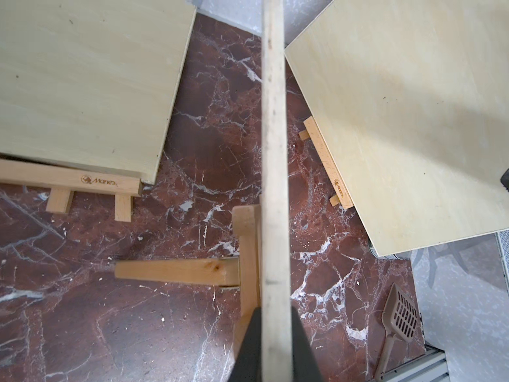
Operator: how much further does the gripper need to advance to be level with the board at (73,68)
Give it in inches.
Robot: 10.6
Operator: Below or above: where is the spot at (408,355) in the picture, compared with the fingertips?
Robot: below
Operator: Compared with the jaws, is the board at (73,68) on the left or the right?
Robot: left
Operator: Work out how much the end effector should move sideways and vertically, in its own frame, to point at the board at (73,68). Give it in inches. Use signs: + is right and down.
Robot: (-10.5, -3.8)
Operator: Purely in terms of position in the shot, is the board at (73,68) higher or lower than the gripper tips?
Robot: higher
